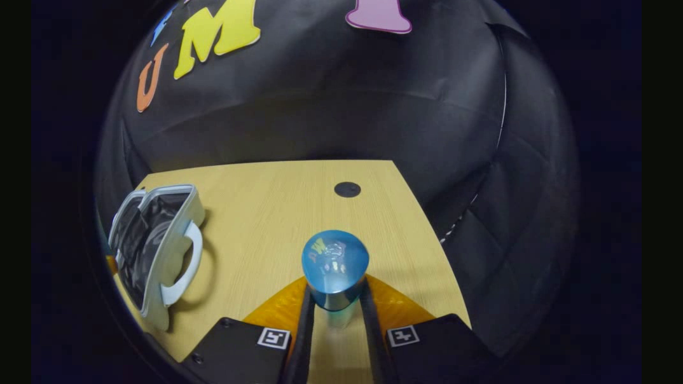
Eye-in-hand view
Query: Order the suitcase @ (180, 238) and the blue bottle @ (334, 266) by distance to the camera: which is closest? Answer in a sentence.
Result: Comparing the suitcase @ (180, 238) and the blue bottle @ (334, 266), the smaller distance from the camera belongs to the blue bottle.
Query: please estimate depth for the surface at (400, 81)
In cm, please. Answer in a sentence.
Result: The surface at (400, 81) is at a depth of 46.3 cm.
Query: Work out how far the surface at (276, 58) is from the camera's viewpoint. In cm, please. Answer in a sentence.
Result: The surface at (276, 58) lies at roughly 41.1 cm from the camera.
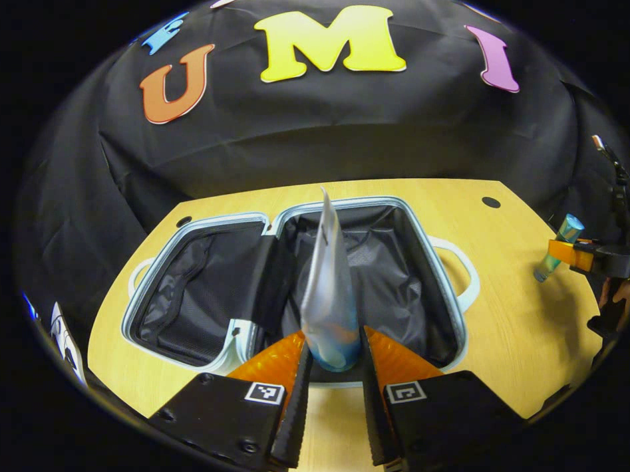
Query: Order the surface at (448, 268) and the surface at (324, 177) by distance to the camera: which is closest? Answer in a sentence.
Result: Comparing the surface at (448, 268) and the surface at (324, 177), the smaller distance from the camera belongs to the surface at (448, 268).
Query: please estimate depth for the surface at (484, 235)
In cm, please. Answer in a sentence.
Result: The surface at (484, 235) is at a depth of 29.9 cm.
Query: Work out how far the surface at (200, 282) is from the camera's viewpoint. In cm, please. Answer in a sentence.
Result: The surface at (200, 282) lies at roughly 28.5 cm from the camera.
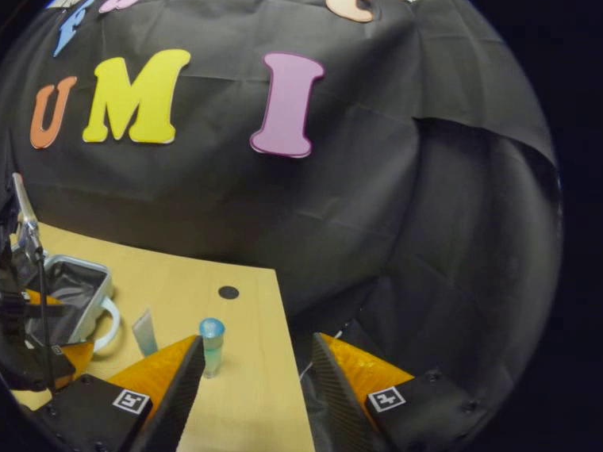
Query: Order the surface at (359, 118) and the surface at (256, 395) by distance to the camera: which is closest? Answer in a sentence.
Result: Comparing the surface at (359, 118) and the surface at (256, 395), the smaller distance from the camera belongs to the surface at (256, 395).
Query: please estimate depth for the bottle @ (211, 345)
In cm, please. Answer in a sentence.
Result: The bottle @ (211, 345) is at a depth of 33.1 cm.
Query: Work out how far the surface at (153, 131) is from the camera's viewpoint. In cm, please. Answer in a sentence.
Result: The surface at (153, 131) lies at roughly 57.9 cm from the camera.
